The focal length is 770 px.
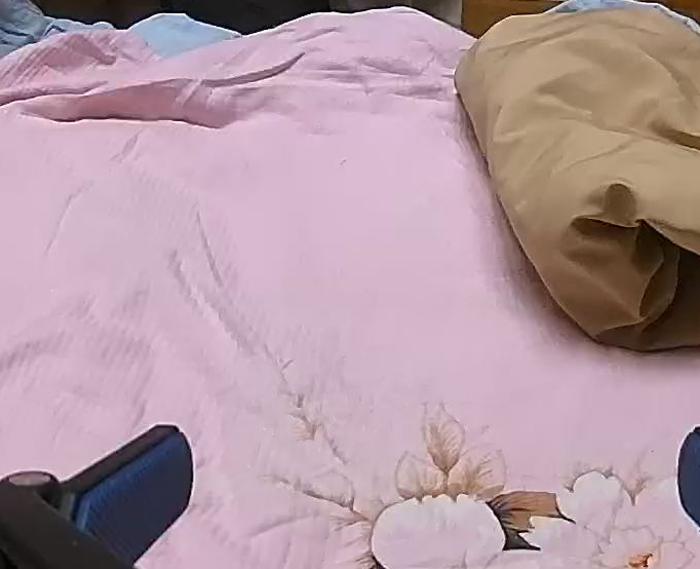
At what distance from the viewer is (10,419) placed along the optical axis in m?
0.337

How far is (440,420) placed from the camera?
1.154ft

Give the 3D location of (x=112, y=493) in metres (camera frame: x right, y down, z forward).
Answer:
(-0.037, 0.032, 0.111)

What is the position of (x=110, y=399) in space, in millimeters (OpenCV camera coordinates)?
(-113, 54, 347)

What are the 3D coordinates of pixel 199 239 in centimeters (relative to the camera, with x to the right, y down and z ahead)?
(-8.9, -2.6, 44.9)

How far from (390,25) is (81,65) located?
0.876 ft

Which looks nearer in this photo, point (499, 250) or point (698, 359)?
point (698, 359)

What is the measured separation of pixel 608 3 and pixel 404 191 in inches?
15.20

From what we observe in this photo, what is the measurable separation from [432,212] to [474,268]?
57 mm

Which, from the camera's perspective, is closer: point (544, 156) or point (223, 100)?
point (544, 156)

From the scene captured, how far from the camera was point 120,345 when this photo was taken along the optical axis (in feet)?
1.218

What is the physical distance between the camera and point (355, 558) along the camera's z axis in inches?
11.49

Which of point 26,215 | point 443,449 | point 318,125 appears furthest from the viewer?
point 318,125

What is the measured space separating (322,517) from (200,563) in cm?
5.5

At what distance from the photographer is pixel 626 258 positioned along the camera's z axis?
335mm

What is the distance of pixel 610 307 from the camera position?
0.348 meters

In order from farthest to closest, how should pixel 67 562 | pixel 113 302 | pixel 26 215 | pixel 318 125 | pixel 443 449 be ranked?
pixel 318 125 > pixel 26 215 > pixel 113 302 > pixel 443 449 > pixel 67 562

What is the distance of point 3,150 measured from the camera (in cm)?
51.9

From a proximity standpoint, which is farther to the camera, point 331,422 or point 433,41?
point 433,41

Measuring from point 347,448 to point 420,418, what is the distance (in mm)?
38

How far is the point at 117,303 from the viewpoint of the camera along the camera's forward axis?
39.8cm

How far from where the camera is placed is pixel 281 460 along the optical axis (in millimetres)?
329

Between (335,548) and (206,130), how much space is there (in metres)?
0.351
